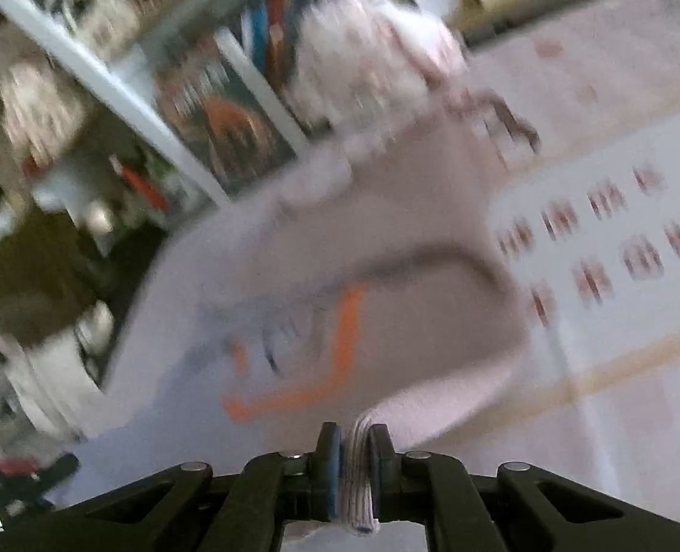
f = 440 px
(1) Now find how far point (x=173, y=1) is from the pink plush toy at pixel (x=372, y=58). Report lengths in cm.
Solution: 32.6 cm
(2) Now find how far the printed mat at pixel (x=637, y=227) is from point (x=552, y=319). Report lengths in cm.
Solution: 8.4 cm
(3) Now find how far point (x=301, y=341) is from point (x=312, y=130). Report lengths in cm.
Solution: 40.6 cm
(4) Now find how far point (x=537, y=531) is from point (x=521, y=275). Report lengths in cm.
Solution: 23.4 cm
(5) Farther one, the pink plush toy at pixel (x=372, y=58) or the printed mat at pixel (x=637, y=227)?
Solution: Looks like the pink plush toy.
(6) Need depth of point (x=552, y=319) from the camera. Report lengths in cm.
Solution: About 23.9 cm from the camera.
